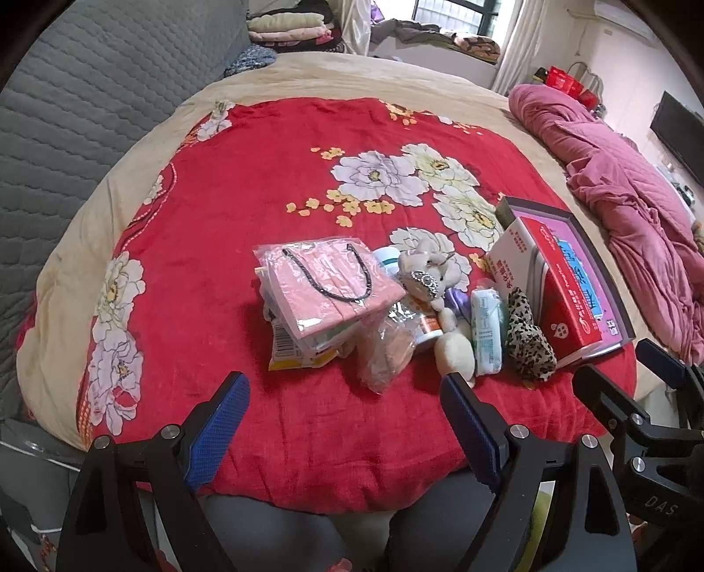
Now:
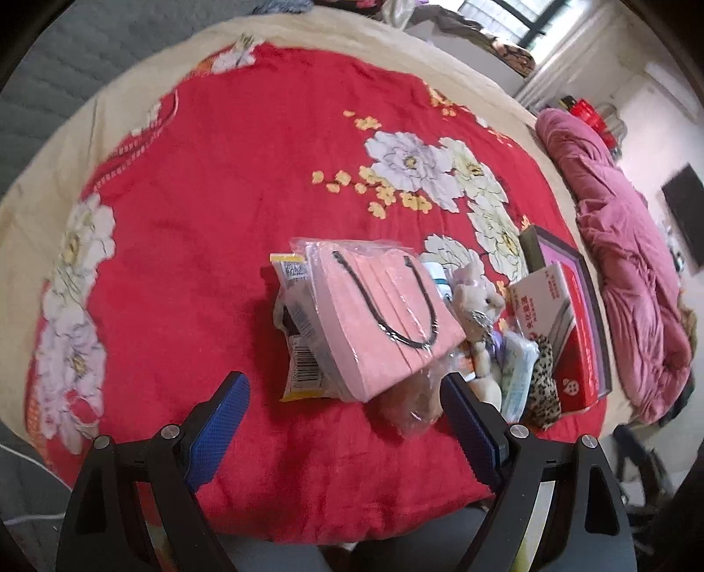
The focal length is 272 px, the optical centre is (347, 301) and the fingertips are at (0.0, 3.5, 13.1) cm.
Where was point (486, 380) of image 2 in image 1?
[450, 334]
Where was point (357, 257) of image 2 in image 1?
[302, 251]
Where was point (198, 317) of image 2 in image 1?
[207, 322]
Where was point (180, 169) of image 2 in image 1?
[185, 223]
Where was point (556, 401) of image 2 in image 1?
[541, 344]
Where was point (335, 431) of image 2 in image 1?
[315, 393]
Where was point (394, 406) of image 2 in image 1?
[360, 365]
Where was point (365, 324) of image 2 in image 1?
[306, 294]
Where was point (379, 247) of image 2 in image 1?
[327, 241]
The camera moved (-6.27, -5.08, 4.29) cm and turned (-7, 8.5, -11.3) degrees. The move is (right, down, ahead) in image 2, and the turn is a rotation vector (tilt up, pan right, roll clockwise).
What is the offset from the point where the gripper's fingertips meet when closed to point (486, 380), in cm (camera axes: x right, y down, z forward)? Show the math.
Match in image 1: (450, 334)
Lens distortion: too large to triangulate
Estimated depth ≈ 19.5 cm
Right of the camera ≈ 11.4 cm
Down from the camera ≈ 6.5 cm
From the fingertips = (right, down, depth) - fingertips = (11.4, 6.5, 19.5) - (0.0, 3.5, 13.1) = (11.4, 3.0, 6.4) cm
Between the fingers? no
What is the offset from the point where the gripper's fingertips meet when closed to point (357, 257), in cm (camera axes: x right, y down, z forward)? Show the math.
Match in image 1: (302, 251)
Lens distortion: small
With the camera's turn undone = (302, 251) rotated by (7, -8.5, 11.3) degrees = (272, 201)
Shift in x = 272 - 357 = -85 px
Pixels from centre = 272 - 347 = -75 px
Depth = (focal length · move right - pixels from centre · move ahead) / shift = (272 · (-6.27) - (-75) · 4.29) / (-85) = (-1705.44 - (-321.75)) / (-85) = -1383.69 / (-85) = 16.3 cm
Right of the camera = (x - centre x) · depth / focal length = (357 - 347) · 16.3 / 272 = 0.6 cm
Down from the camera = (y - centre y) · depth / focal length = (257 - 301) · 16.3 / 272 = -2.6 cm
From the fingertips = (right, down, depth) - fingertips = (0.6, -2.6, 16.3) - (0.0, 3.5, 13.1) = (0.6, -6.1, 3.2) cm
Between the fingers? no
